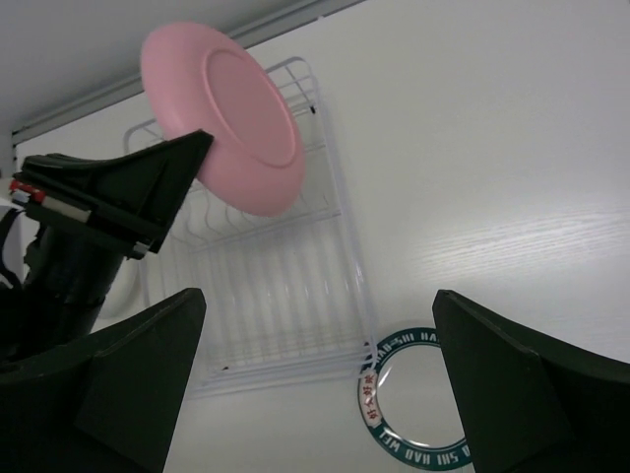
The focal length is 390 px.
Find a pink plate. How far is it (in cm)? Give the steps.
Pixel: (204, 84)
Edges: (156, 30), (291, 202)
Apparent size = √((291 − 156)² + (202 − 30)²) = 219 px
True size ≈ 18.2 cm
Distance from the camera = focal length × true size / apparent size = 390 × 18.2 / 219 = 32.4 cm
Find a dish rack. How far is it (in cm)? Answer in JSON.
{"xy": [289, 315], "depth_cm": 58.5}
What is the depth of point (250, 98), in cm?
36.7
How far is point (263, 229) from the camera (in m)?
0.612
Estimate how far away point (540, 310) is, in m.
0.475
